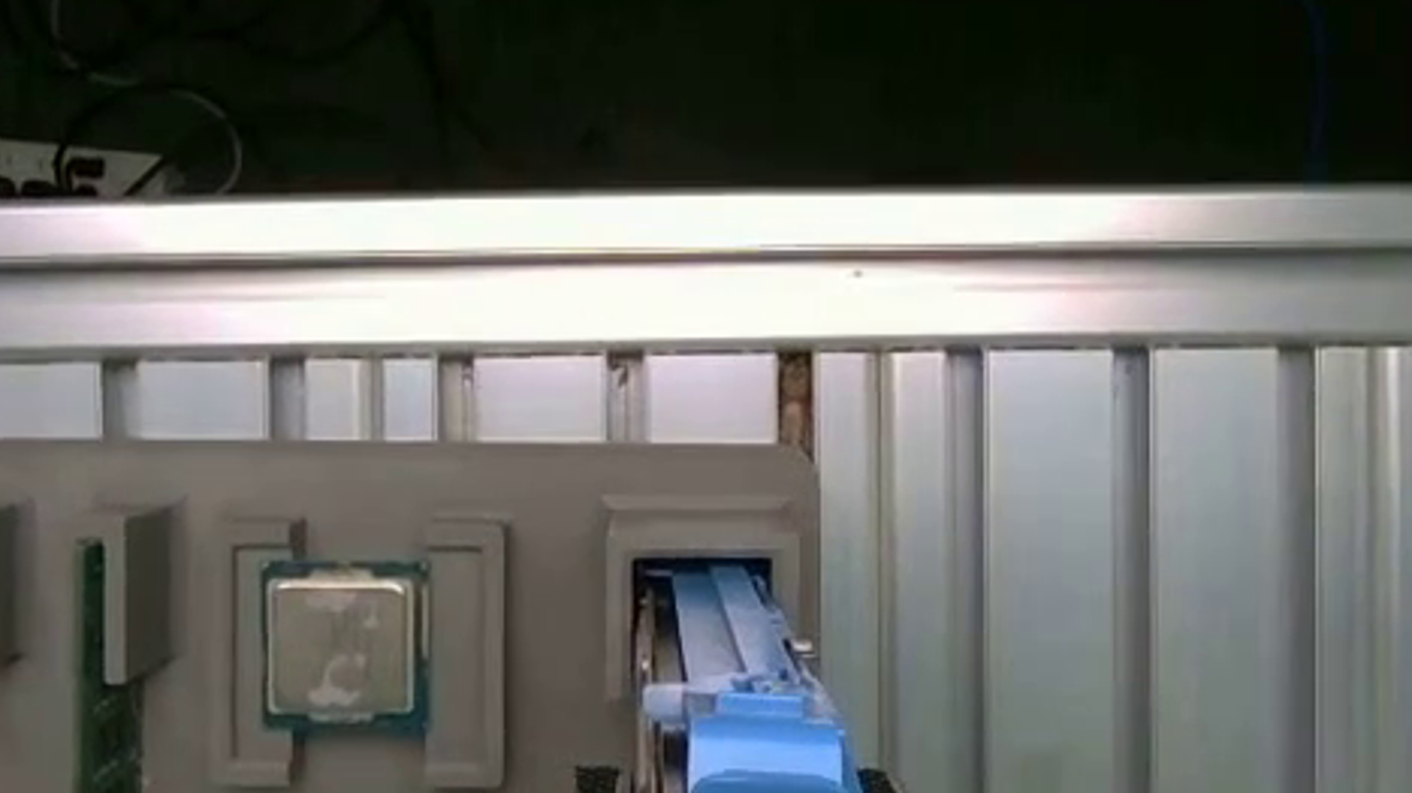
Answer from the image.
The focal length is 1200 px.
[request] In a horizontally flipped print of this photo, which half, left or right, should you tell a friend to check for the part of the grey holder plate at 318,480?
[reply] right
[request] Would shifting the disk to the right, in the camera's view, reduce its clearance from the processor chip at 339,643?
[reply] no
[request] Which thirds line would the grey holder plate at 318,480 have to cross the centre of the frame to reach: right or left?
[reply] right
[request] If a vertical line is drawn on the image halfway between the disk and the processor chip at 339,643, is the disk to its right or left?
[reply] right
